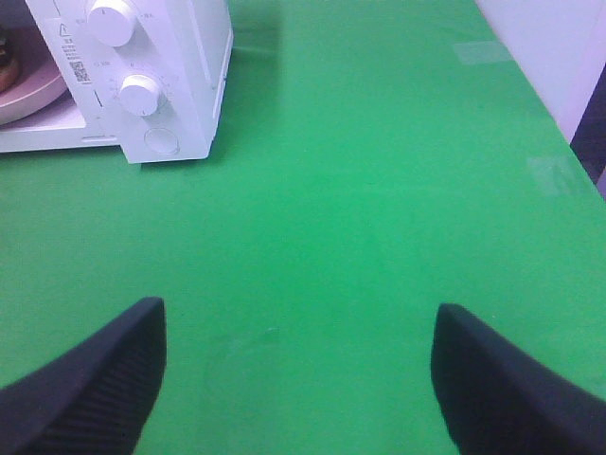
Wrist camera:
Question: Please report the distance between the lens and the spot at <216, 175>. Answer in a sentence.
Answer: The range from the camera to the spot at <216, 175> is 526 mm.

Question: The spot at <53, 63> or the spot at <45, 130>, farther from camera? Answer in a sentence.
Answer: In terms of distance to the camera, between the spot at <53, 63> and the spot at <45, 130> the larger belongs to the spot at <53, 63>.

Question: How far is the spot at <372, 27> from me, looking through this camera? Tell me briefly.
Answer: The depth of the spot at <372, 27> is 716 mm.

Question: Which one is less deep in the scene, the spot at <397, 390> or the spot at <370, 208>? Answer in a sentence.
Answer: From the camera's viewpoint, the closer of the spot at <397, 390> and the spot at <370, 208> is the spot at <397, 390>.

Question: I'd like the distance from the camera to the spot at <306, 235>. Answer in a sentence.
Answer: From the viewpoint of this photo, the spot at <306, 235> is 452 mm away.

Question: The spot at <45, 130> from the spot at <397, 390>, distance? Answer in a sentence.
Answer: The distance from the spot at <45, 130> to the spot at <397, 390> is 438 mm.

